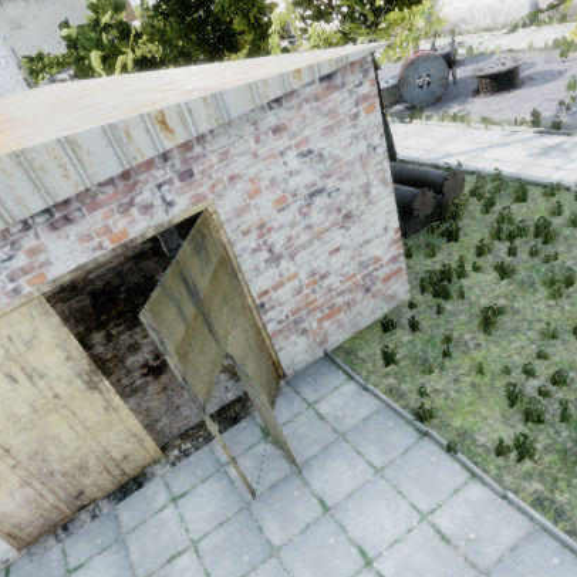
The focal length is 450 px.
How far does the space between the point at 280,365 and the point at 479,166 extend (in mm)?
9963

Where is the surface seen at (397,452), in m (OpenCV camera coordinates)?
(1.77, 2.68, 7.14)

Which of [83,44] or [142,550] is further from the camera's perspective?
[83,44]

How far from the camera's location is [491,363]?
8.14 meters

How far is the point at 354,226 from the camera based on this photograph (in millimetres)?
8919

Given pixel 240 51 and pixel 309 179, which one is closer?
pixel 309 179

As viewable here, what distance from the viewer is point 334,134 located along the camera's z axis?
8.04 metres

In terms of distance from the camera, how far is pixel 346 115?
8.04 meters

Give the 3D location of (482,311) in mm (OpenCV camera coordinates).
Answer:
(3705, 491, 8739)

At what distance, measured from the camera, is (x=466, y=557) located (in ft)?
18.2

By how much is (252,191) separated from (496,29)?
2867 cm

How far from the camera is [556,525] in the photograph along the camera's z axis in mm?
5577

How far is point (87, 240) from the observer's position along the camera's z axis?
6.54m

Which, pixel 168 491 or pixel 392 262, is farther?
pixel 392 262

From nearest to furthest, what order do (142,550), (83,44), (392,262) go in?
(142,550), (392,262), (83,44)

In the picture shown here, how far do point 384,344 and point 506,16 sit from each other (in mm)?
27388

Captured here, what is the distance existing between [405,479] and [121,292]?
37.6 ft

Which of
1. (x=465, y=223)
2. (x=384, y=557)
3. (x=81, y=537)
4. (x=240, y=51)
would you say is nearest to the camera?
(x=384, y=557)

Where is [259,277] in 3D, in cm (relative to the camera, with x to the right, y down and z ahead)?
(-52, -15, 820)

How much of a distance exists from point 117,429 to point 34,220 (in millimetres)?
3730

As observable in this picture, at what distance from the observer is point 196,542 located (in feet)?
22.3

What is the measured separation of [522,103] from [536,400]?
1534 centimetres

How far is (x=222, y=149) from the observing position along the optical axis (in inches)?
281
